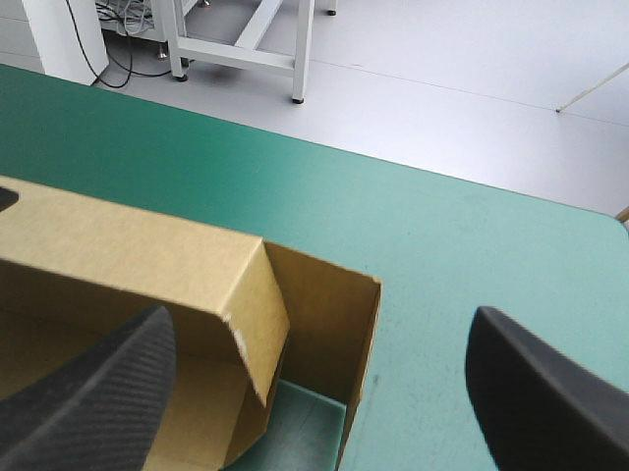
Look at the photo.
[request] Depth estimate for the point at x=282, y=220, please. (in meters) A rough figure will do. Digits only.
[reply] 0.66
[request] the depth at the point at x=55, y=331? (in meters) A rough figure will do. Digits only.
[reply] 0.51
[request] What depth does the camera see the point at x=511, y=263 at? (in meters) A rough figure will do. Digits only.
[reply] 0.65
